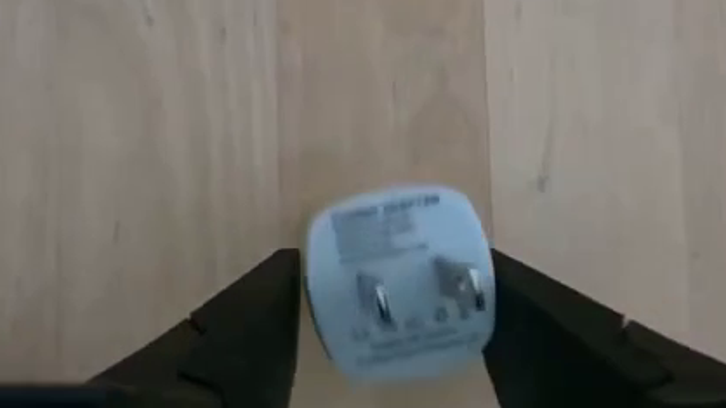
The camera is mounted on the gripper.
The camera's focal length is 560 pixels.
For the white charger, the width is 2.9 cm.
